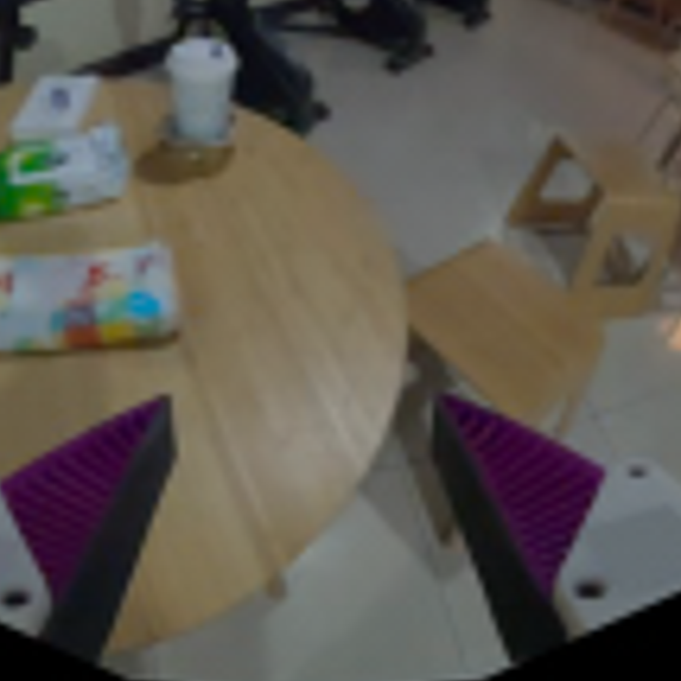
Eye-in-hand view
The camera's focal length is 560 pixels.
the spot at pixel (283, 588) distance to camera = 1.13 m
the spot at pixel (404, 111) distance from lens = 2.70 m
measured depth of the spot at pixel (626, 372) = 1.70 m
